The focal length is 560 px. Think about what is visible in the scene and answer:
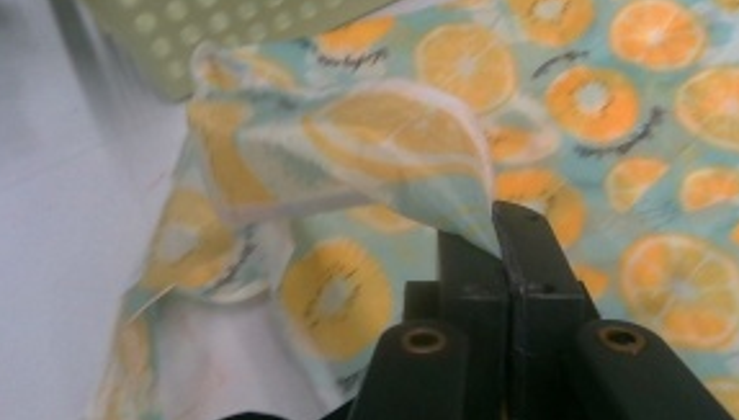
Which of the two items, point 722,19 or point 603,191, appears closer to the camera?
point 603,191

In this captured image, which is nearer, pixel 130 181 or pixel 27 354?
pixel 27 354

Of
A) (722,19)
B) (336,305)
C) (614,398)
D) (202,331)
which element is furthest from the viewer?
(722,19)

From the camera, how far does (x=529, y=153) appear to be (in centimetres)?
25.7

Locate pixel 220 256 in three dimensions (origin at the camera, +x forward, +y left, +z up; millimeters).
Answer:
(246, 62, -20)

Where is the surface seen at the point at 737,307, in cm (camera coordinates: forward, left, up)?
(20.2, -14.4, -3.8)

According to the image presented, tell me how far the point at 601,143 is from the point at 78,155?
0.26 m

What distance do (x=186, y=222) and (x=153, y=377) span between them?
64 mm

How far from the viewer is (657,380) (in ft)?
0.20

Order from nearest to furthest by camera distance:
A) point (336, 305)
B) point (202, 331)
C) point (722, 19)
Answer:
point (336, 305)
point (202, 331)
point (722, 19)

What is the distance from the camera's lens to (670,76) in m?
0.27

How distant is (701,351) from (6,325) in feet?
0.95

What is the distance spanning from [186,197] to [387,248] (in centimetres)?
9.2

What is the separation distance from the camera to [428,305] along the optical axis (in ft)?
0.29

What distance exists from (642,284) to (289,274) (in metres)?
0.14

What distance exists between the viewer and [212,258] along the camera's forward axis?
0.809 ft

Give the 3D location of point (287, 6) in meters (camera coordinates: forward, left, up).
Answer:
(0.292, 0.041, 0.103)

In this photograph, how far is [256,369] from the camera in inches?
9.02

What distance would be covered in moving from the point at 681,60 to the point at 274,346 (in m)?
0.24

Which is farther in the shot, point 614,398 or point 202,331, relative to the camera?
point 202,331

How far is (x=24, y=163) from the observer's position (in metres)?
0.31

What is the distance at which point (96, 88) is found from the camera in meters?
0.33

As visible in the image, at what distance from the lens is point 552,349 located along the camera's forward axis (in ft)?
0.25
